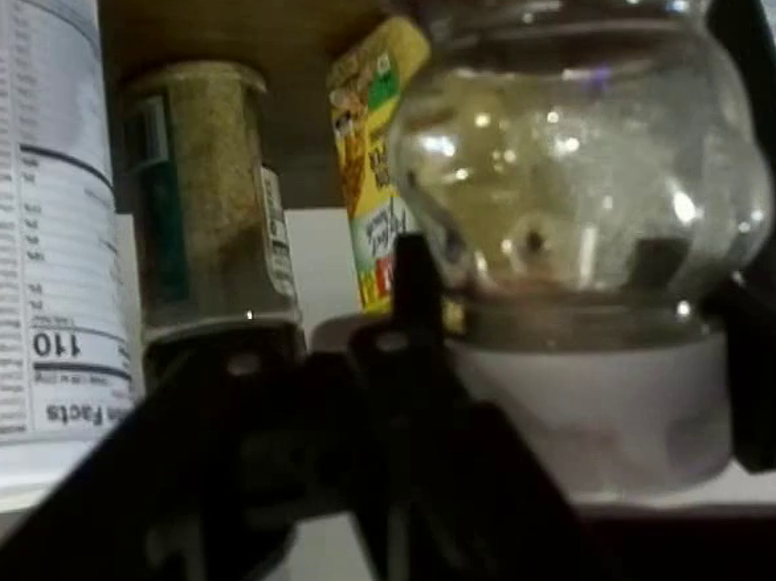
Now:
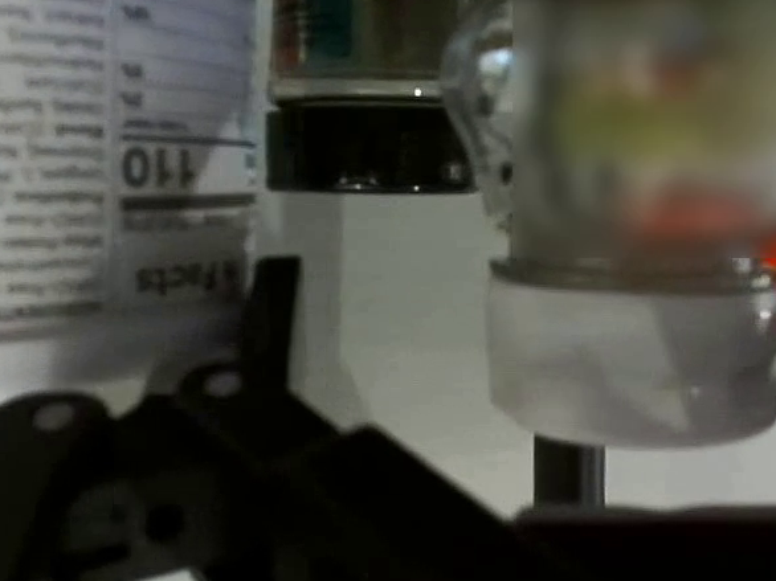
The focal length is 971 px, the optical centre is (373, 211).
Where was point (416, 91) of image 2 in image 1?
[248, 315]
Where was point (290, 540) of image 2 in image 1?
on the gripper
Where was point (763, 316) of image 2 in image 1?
moved
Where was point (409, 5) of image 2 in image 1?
[232, 257]
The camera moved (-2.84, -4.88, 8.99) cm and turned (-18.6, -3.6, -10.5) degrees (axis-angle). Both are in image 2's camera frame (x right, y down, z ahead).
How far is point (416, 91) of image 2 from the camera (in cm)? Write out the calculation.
Match in image 1: (248, 315)
Lens distortion: small
Corrected for the turn = (248, 315) rotated by (18.6, 3.6, 10.5) degrees = (320, -22)
Disparity in y = -22 - 91 = -113 px
Pixels from centre = -22 - 211 = -233 px
Depth = (focal length * move down - pixels from centre * move ahead) / disparity = (971 * (-4.88) - (-233) * 8.99) / (-113) = (-4738.48 - (-2094.67)) / (-113) = -2643.81 / (-113) = 23.4 cm
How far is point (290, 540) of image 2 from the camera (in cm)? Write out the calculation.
Match in image 1: it moves with the camera, so can't triangulate
Depth by eye ~ 9.5 cm
